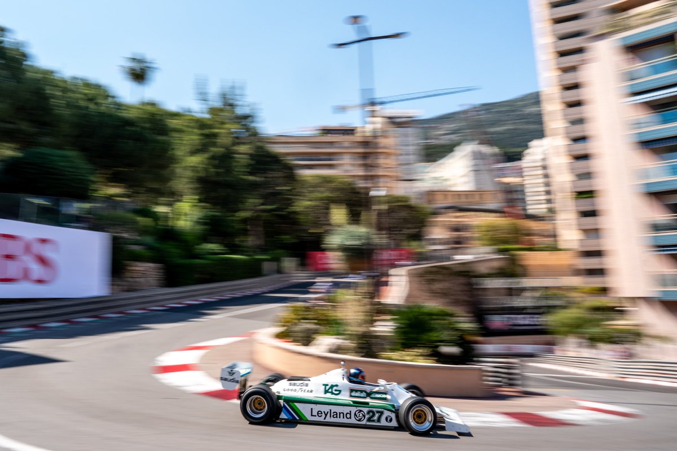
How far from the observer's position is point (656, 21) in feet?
100

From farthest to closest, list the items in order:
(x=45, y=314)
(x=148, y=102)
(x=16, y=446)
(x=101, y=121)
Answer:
(x=148, y=102) → (x=101, y=121) → (x=45, y=314) → (x=16, y=446)

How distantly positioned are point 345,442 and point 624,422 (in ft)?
16.1

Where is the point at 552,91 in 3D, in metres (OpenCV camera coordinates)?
(23.52, -14.78, 57.72)

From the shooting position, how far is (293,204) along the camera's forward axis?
53.2 metres

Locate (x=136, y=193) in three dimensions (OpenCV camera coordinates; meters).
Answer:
(-12.49, -2.01, 32.53)

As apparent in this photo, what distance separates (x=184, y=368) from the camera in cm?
1045

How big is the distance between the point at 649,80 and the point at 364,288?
26553 millimetres

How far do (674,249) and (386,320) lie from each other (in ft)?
75.1

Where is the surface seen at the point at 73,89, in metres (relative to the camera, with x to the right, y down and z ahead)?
(-14.27, -7.32, 28.23)

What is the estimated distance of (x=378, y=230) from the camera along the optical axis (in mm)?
12781

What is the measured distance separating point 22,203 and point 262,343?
9.88 m

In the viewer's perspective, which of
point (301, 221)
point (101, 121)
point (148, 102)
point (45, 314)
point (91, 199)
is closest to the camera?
point (45, 314)

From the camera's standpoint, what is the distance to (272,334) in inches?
463

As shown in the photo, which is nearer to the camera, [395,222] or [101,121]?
[101,121]

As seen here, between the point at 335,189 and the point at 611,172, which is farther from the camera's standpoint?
the point at 335,189

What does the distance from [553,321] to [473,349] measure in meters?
15.5

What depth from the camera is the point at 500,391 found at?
10.6m

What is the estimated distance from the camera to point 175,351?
40.3 feet

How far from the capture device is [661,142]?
28828 mm

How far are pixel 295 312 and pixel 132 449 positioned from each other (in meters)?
6.44

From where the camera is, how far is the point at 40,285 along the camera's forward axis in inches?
645

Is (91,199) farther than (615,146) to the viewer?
No
